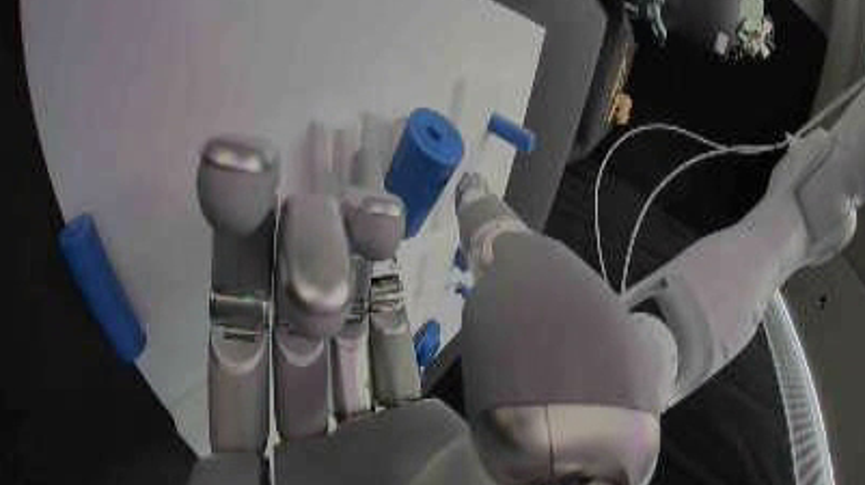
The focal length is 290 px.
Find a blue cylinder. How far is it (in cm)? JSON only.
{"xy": [428, 151], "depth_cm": 14.9}
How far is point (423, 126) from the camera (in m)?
0.157
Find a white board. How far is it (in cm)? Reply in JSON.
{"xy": [206, 11], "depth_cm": 7.5}
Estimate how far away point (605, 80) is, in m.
1.128
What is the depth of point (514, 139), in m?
0.235
